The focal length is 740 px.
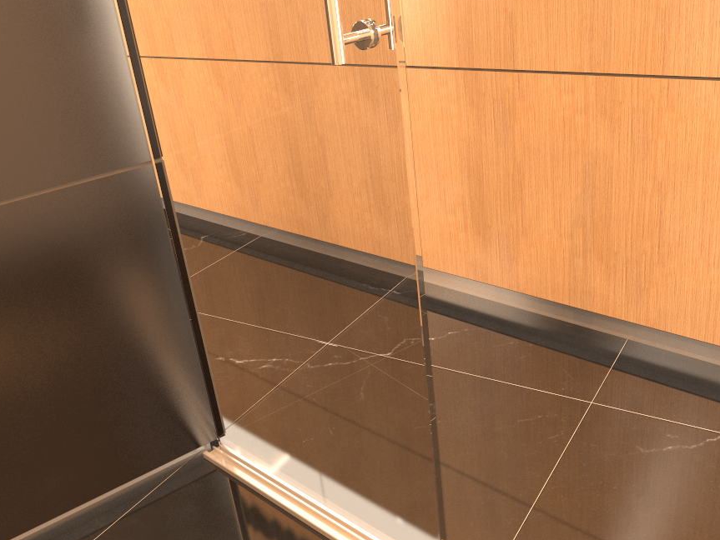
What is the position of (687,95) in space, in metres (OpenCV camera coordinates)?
(0.93, -0.50, 2.10)

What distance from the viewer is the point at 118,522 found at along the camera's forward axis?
2058mm

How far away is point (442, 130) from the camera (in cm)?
277

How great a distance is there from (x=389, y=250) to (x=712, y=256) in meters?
1.31

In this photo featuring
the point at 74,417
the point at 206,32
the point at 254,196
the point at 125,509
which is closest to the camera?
the point at 206,32

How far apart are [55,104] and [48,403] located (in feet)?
2.51

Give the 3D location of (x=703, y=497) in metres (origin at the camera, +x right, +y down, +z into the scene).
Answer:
(0.88, 0.58, 1.89)

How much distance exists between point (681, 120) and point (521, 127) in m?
0.54

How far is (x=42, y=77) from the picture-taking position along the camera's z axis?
170 cm

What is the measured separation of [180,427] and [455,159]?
1.38 meters

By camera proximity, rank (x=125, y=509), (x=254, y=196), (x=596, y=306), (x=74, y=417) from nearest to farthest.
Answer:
(x=254, y=196) → (x=74, y=417) → (x=125, y=509) → (x=596, y=306)

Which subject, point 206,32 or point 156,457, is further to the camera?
point 156,457

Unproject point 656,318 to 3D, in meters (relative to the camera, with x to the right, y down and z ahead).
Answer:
(0.98, 0.16, 2.44)

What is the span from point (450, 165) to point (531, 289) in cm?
56

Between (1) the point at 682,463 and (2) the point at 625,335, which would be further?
(2) the point at 625,335

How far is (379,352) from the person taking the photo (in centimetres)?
154

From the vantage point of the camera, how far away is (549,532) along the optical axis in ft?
6.05

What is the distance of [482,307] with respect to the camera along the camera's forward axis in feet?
9.66

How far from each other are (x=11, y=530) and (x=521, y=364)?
5.34 feet

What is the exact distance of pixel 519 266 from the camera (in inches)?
109

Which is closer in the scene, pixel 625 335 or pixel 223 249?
pixel 223 249

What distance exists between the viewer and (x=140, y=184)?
1.90m

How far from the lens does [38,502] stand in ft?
6.50
